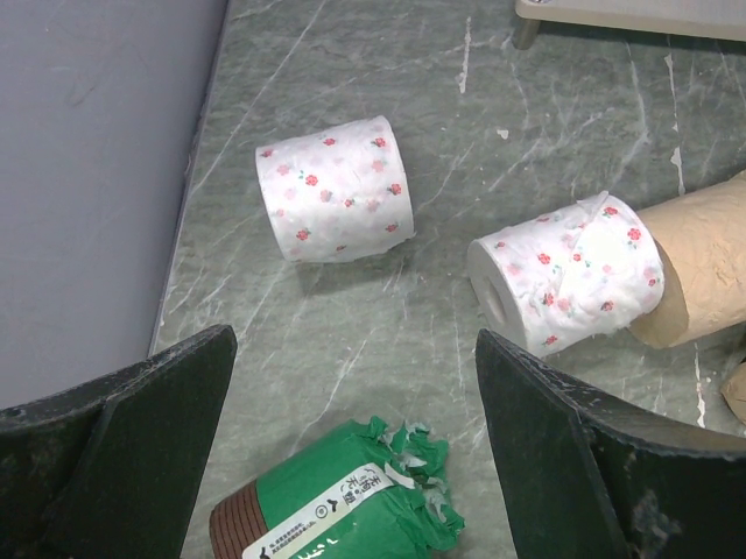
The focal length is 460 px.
If the bare tan roll @ <697, 227> is going to bump into the white patterned roll @ <335, 191> by moving sideways, it has to move which way in the picture, left or right?
=> left
A bar sliding in from the left side of the image would reach which one last, the bare tan roll @ <697, 227> or the white patterned roll @ <335, 191>?
=> the bare tan roll
